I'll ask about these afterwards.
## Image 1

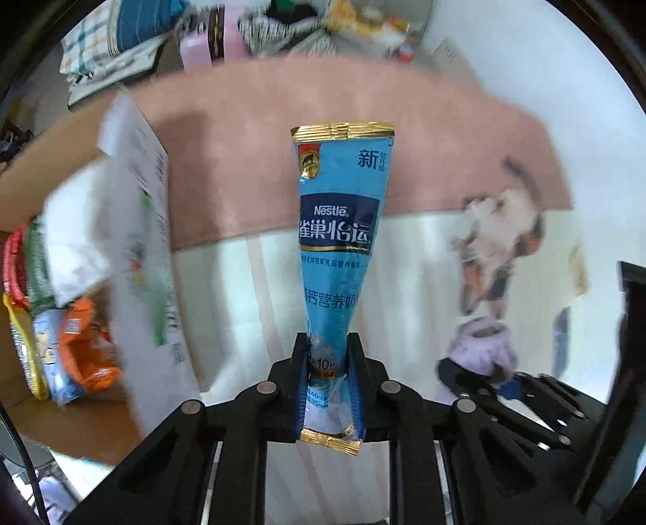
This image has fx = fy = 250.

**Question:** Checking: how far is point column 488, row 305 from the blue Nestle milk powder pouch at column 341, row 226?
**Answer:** 321 millimeters

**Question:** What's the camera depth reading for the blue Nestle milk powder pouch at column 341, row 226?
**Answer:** 80 millimeters

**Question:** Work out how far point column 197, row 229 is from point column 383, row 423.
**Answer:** 228 millimeters

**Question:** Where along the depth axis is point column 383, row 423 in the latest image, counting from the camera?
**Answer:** 62 millimeters

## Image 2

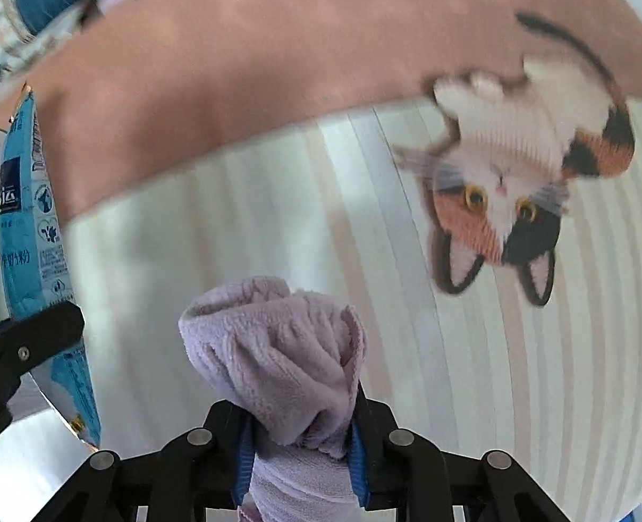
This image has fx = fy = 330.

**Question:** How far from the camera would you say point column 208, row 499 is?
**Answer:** 57 millimeters

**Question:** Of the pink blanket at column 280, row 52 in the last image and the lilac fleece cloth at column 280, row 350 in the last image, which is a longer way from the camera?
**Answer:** the pink blanket

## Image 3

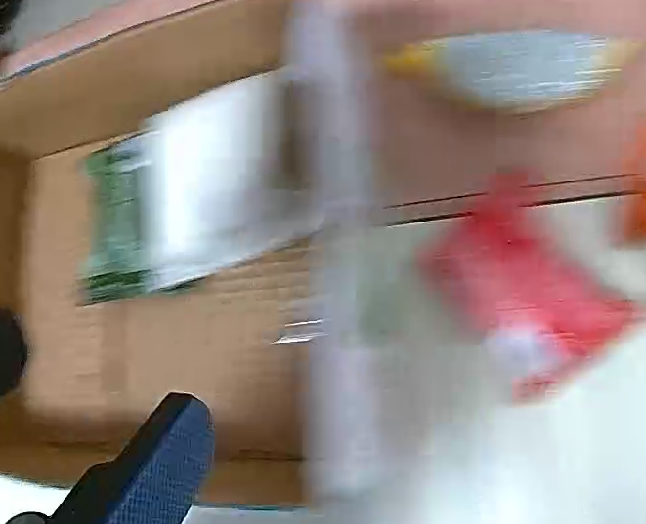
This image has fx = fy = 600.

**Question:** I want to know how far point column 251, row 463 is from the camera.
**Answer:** 348 millimeters

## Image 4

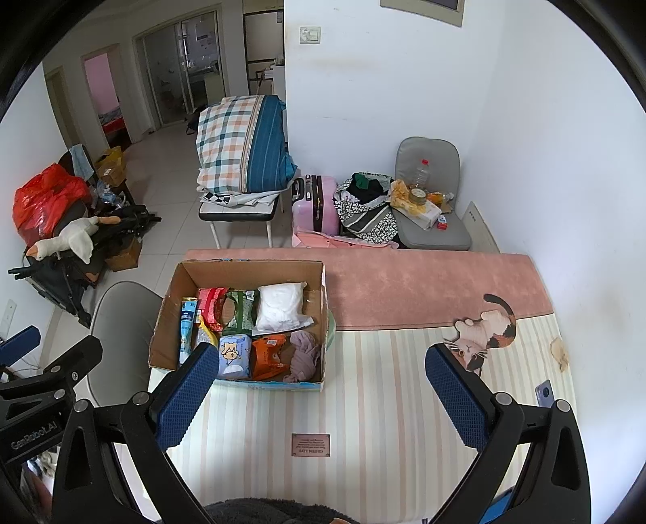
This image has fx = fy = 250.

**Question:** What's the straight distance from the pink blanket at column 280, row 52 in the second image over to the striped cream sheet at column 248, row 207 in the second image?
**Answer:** 110 millimeters

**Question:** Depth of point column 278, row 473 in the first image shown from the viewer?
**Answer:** 226 millimeters

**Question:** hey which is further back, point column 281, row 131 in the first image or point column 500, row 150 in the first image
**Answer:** point column 500, row 150 in the first image

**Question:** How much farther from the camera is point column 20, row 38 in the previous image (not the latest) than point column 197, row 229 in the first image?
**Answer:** 1492 millimeters

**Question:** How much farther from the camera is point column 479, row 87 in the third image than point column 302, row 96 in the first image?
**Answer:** 86 millimeters

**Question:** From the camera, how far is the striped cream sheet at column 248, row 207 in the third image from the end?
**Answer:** 181 millimeters

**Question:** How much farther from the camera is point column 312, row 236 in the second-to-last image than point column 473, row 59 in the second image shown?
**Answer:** 201 millimeters

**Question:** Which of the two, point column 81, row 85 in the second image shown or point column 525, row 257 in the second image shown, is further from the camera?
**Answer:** point column 81, row 85 in the second image shown

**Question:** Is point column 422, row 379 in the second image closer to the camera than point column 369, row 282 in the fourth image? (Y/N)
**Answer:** Y

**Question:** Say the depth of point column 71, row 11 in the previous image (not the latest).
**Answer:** 1624 millimeters

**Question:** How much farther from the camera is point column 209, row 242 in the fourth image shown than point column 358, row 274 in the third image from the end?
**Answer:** 1482 millimeters

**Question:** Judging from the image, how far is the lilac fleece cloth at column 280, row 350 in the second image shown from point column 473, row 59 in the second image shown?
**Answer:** 222 millimeters

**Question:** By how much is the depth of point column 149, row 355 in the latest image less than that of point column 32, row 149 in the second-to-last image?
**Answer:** 100 millimeters

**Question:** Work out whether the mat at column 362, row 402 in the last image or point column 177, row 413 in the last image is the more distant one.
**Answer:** the mat at column 362, row 402 in the last image

